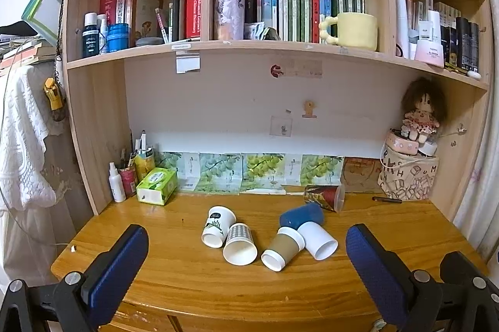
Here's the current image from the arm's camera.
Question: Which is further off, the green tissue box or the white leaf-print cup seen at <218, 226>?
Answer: the green tissue box

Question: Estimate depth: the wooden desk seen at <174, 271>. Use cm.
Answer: 46.0 cm

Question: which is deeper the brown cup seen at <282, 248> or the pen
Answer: the pen

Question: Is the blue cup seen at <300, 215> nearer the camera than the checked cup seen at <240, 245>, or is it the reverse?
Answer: the checked cup

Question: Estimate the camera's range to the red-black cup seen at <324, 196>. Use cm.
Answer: 65.1 cm

